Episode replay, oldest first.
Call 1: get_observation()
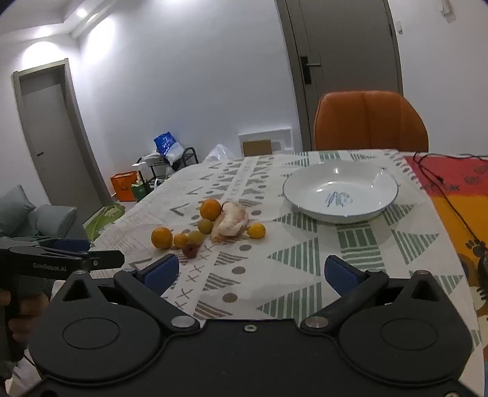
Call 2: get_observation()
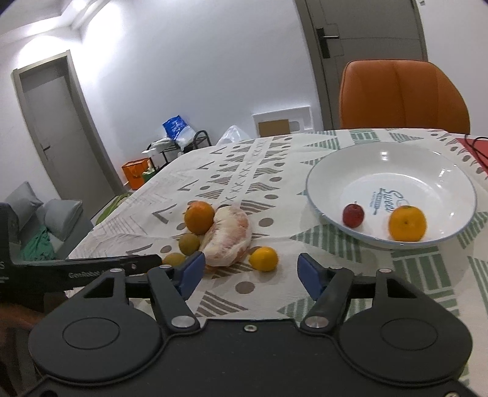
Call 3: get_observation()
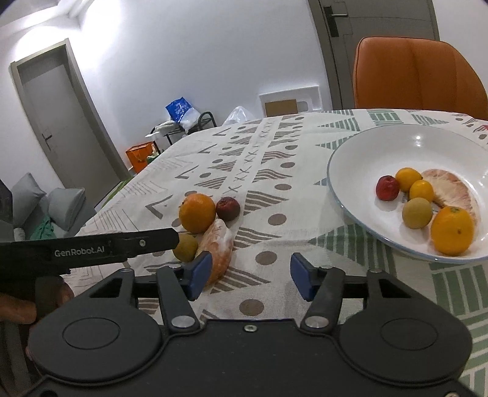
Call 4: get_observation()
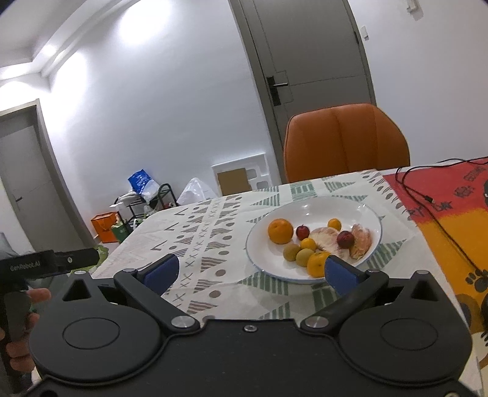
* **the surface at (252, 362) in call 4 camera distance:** 42mm
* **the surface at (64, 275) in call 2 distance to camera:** 126mm
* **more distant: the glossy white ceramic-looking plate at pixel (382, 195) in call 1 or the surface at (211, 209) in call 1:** The surface at (211, 209) in call 1
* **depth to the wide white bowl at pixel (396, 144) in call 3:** 227mm
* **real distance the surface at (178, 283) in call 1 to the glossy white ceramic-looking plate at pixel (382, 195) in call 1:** 359mm
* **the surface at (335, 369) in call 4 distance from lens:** 38mm
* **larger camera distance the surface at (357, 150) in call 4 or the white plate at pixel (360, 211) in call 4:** The surface at (357, 150) in call 4
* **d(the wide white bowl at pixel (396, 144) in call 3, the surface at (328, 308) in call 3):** 246mm
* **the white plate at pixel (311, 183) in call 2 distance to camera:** 257mm
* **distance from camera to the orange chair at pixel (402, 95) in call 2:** 560mm
